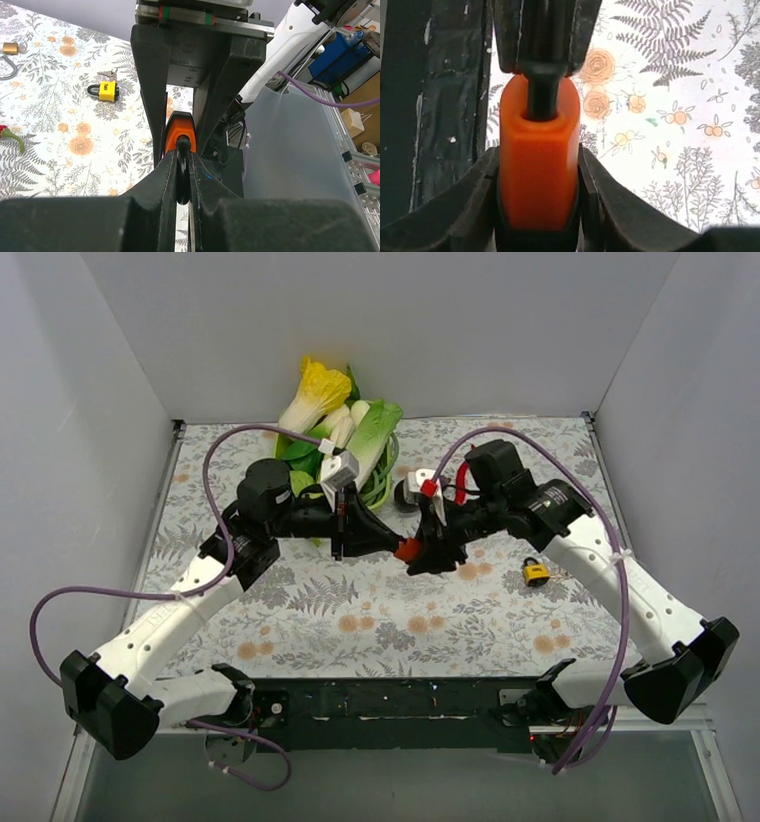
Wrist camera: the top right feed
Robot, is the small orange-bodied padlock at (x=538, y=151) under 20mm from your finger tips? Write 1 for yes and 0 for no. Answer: 0
